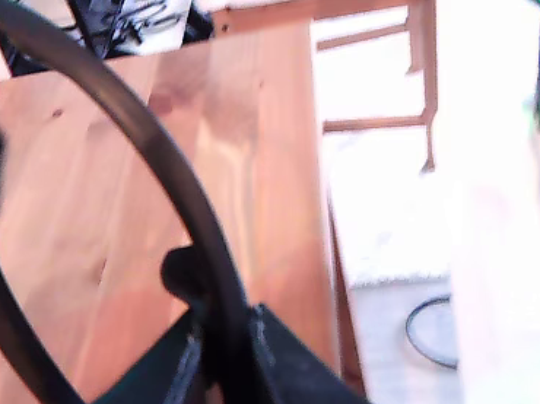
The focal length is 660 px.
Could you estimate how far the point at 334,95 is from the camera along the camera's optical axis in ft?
5.849

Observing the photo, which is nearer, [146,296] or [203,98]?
[146,296]

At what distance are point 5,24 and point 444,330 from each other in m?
1.219

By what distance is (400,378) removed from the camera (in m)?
1.191

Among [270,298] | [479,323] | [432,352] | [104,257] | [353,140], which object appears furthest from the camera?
[353,140]

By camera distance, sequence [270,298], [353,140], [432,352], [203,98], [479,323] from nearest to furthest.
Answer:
[479,323] → [270,298] → [203,98] → [432,352] → [353,140]

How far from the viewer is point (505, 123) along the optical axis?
1.320ft

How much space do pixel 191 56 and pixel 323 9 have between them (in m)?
0.807

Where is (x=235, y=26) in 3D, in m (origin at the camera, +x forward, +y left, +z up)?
(1.373, 0.072, 0.367)

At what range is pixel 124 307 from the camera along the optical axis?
37.0 cm

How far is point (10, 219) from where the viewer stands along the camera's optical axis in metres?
0.448

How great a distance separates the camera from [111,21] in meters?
1.665

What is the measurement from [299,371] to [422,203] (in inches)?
54.73

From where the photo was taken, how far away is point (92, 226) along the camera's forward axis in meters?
0.427

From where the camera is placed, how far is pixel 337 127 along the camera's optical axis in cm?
158.5

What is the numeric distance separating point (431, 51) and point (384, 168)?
12.14 inches

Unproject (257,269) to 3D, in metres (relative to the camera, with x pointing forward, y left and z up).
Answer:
(0.373, 0.007, -0.038)

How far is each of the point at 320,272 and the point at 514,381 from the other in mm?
110

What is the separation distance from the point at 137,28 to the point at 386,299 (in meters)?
0.879

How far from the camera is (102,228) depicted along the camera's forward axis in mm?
423

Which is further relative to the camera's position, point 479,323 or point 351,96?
point 351,96

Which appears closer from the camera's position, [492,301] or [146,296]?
[492,301]

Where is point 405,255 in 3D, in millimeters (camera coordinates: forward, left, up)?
(1373, -270, -108)
